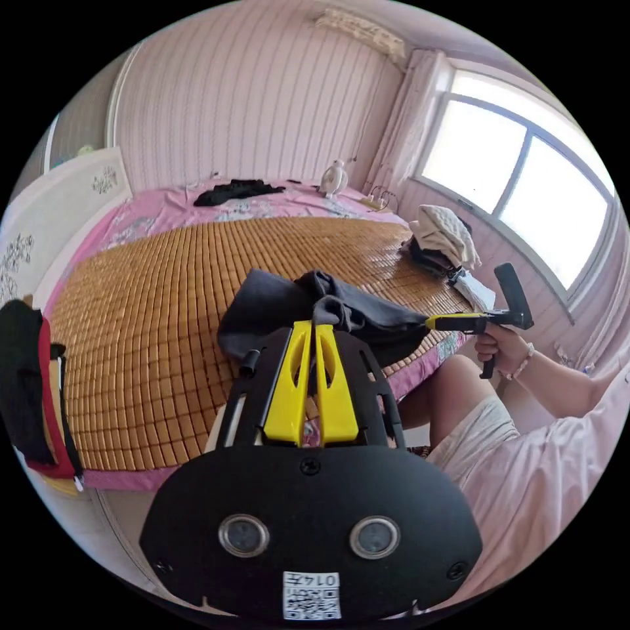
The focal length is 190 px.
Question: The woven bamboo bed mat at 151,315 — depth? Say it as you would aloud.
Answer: forty-one centimetres

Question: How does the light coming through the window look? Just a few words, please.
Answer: Very bright and overexposed

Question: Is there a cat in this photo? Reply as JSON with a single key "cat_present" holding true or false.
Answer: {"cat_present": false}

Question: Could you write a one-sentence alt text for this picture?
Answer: A fisheye view of a bedroom where grippers with yellow jaws hold dark fabric over a bed.

